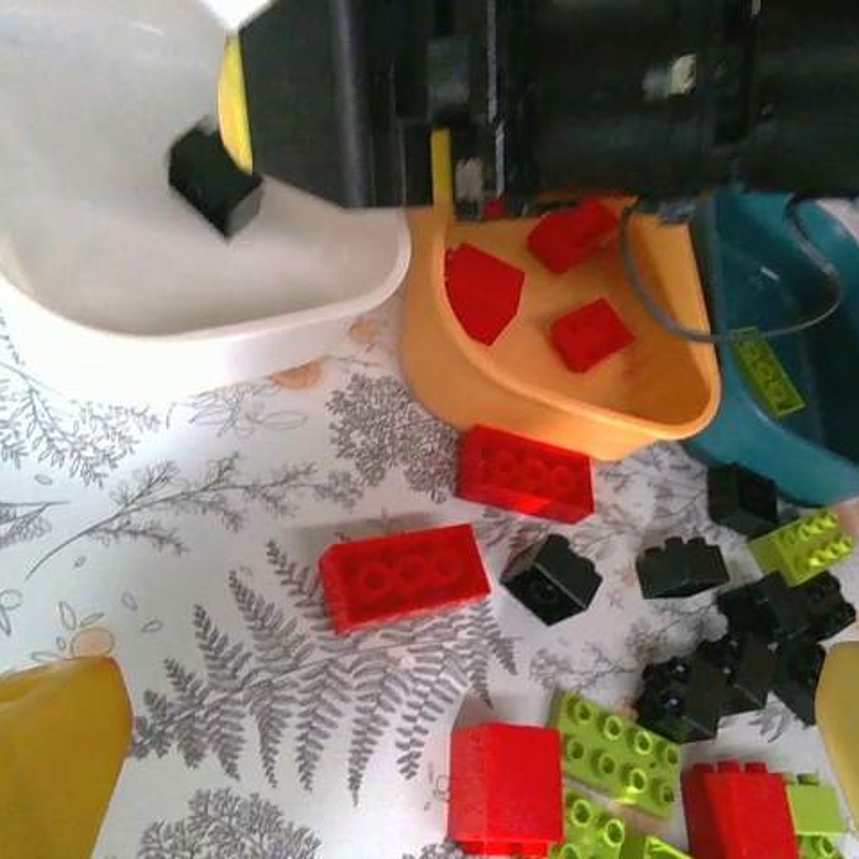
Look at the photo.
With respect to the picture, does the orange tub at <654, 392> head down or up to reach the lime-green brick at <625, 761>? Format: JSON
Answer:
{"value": "down"}
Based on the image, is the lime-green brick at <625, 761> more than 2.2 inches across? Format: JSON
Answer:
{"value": false}
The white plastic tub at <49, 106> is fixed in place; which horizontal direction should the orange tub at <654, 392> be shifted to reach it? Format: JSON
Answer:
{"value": "left"}
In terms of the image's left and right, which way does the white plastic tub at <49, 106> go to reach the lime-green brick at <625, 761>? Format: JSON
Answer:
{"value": "right"}
